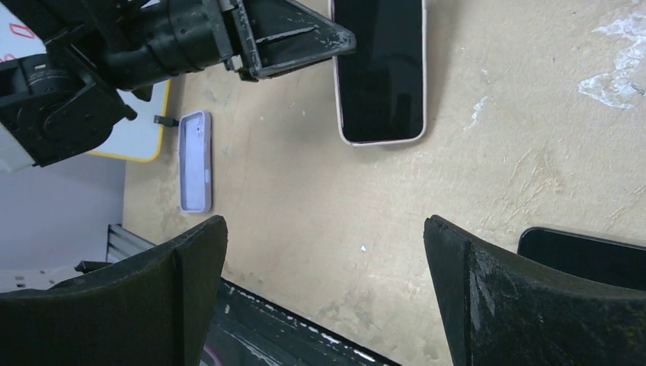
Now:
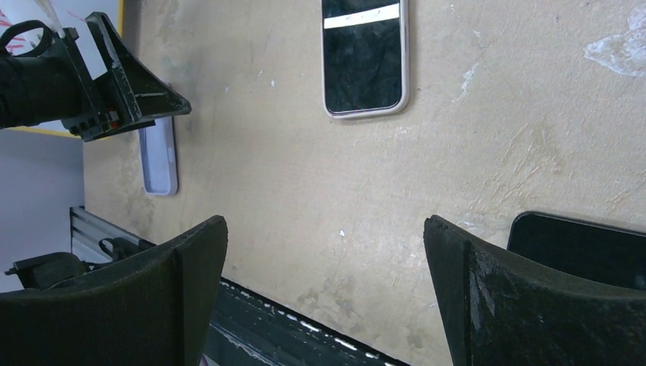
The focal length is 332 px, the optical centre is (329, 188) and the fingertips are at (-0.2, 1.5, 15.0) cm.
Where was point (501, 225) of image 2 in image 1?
[510, 240]
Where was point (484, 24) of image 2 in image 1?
[490, 63]
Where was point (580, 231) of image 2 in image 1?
[582, 245]
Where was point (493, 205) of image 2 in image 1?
[502, 222]
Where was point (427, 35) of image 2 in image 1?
[441, 73]
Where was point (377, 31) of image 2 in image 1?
[396, 69]
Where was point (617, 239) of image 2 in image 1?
[616, 253]
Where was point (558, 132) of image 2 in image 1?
[559, 156]
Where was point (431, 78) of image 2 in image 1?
[445, 110]
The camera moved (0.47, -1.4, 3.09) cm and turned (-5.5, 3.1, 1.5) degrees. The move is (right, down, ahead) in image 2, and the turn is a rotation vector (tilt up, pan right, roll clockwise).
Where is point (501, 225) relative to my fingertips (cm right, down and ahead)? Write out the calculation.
Same point in image 1: (510, 240)
Lens distortion: small
With the camera's turn undone = (510, 240) rotated by (5.5, -3.1, -1.5) degrees = (487, 202)
Parallax in y = 202 - 225 = -23 px
Pixels from centre = 202 - 188 = 14 px
Depth = (focal length · move down - pixels from centre · move ahead) / parallax = (332 · (-1.4) - 14 · 3.09) / (-23) = (-464.8 - 43.26) / (-23) = -508.06 / (-23) = 22.1 cm
Right of the camera ≈ 11.6 cm
Down from the camera ≈ 2.5 cm
Offset = (right, down, depth) - fingertips = (11.6, 2.5, 22.1) - (-0.2, 1.5, 15.0) = (11.8, 1.0, 7.1) cm
Between the fingers? no
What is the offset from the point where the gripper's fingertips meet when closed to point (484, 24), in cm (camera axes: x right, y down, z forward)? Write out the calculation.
Same point in image 1: (490, 63)
Lens distortion: small
With the camera's turn undone = (490, 63) rotated by (5.5, -3.1, -1.5) degrees = (471, 25)
Parallax in x = 471 - 484 = -13 px
Pixels from centre = 471 - 329 = 142 px
Depth = (focal length · move right - pixels from centre · move ahead) / parallax = (332 · 0.47 - 142 · 3.09) / (-13) = (156.04 - 438.78) / (-13) = -282.74 / (-13) = 21.7 cm
Right of the camera ≈ 10.3 cm
Down from the camera ≈ -10.8 cm
Offset = (right, down, depth) - fingertips = (10.3, -10.8, 21.7) - (-0.2, 1.5, 15.0) = (10.5, -12.3, 6.7) cm
Between the fingers? no
